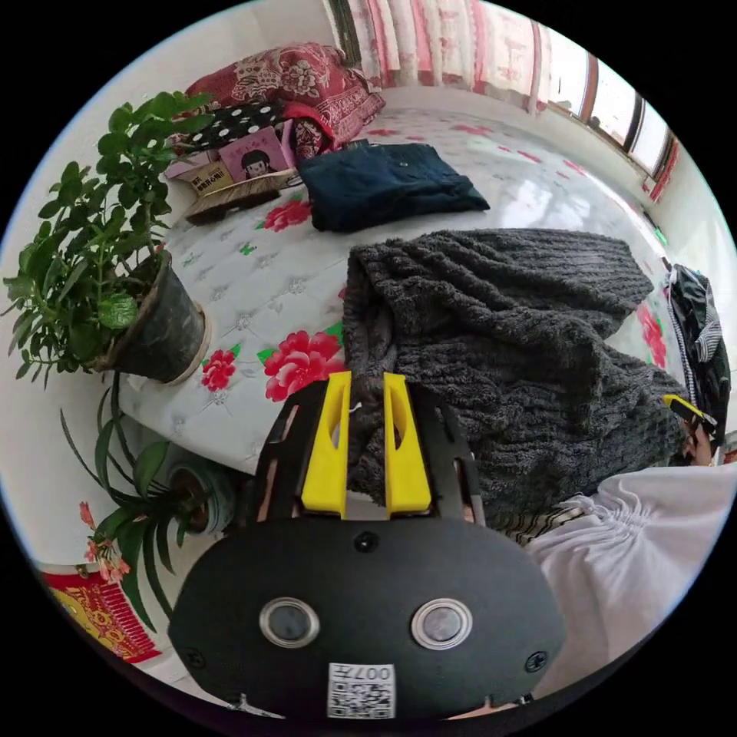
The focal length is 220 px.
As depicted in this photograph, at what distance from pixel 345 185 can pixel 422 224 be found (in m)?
0.16

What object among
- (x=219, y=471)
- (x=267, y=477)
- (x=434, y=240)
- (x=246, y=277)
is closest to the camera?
(x=267, y=477)

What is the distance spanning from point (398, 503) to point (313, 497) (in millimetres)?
27

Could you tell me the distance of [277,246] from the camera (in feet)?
1.13

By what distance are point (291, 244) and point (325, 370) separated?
0.868 feet

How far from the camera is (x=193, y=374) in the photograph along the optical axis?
283mm

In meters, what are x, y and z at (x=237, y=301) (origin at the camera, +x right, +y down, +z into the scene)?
(-0.233, -0.126, 0.317)

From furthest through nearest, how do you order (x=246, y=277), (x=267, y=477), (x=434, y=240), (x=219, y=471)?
(x=219, y=471) > (x=246, y=277) > (x=434, y=240) > (x=267, y=477)

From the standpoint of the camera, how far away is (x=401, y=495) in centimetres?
6.3

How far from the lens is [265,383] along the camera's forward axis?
0.27 metres

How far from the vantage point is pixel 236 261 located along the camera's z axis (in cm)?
35.0

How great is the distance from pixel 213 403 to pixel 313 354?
17.0 cm

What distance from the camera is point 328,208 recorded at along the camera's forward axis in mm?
295

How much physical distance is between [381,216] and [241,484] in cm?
90.1

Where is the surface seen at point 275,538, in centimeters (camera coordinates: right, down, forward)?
(-2.6, 4.4, 4.5)

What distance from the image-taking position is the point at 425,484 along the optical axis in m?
0.07

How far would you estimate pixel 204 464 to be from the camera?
1.738 ft

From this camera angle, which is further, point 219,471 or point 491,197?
point 219,471

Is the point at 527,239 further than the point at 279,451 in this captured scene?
Yes

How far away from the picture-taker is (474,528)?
0.155 ft

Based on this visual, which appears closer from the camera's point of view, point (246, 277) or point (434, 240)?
point (434, 240)

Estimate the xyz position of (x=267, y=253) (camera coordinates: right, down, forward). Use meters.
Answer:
(-0.199, -0.229, 0.343)

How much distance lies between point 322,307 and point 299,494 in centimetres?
27.3
